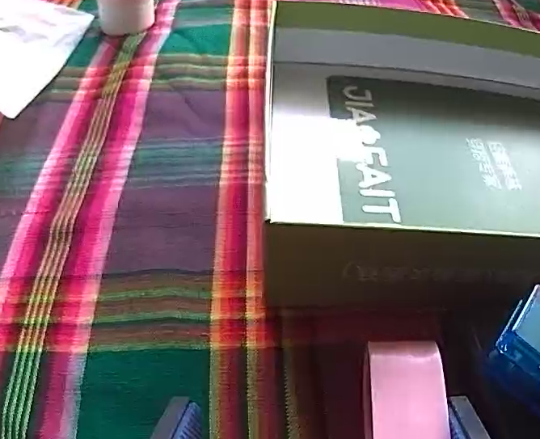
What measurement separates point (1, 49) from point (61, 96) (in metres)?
0.051

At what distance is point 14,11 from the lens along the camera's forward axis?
0.254 metres

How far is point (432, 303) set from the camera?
0.141m

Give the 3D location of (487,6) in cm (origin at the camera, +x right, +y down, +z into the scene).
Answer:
(16.1, -16.9, 33.4)

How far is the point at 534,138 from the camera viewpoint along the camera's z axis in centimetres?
21.1

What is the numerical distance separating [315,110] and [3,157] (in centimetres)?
13.9

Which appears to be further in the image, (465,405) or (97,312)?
(97,312)

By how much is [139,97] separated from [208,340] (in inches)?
5.15

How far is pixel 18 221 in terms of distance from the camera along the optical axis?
171mm

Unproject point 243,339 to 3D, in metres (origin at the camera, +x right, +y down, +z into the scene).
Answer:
(-0.008, 0.034, 0.139)

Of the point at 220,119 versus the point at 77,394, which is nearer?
the point at 77,394

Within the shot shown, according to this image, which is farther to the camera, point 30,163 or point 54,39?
point 54,39

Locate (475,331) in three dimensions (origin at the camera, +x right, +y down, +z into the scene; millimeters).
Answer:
(59, 31, 131)

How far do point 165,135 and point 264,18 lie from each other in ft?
0.396

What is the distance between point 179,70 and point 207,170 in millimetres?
77

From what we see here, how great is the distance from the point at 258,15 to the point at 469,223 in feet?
0.618

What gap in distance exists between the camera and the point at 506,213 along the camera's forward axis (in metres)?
0.174

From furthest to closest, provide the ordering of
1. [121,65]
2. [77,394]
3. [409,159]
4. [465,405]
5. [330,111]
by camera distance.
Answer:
[121,65], [330,111], [409,159], [77,394], [465,405]

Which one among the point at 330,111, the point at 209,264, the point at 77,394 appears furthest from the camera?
the point at 330,111

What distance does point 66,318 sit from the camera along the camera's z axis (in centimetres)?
14.3

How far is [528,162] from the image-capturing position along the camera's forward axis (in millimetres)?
198

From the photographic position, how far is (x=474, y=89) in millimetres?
236

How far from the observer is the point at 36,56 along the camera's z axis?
0.239m
